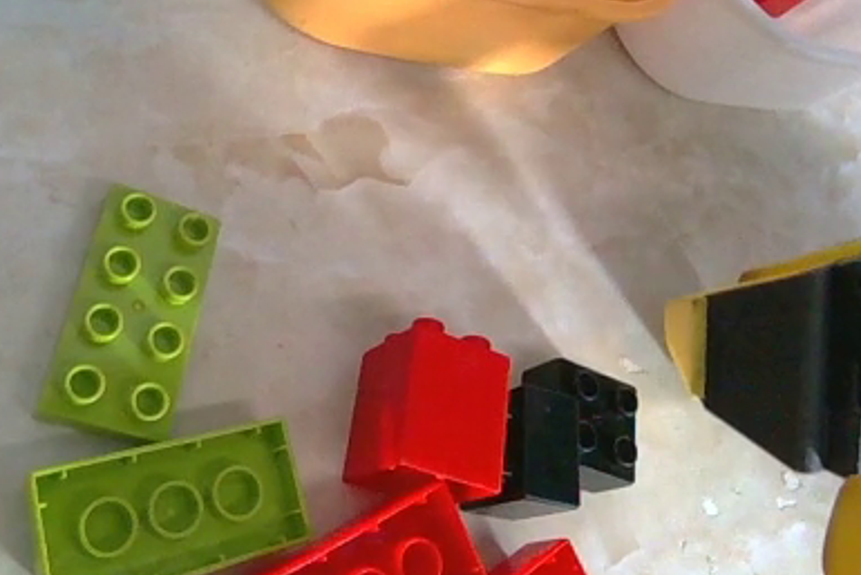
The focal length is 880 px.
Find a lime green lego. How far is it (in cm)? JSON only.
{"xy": [135, 522], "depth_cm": 20.0}
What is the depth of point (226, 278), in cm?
25.1
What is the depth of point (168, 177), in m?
0.26
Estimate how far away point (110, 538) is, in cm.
19.9
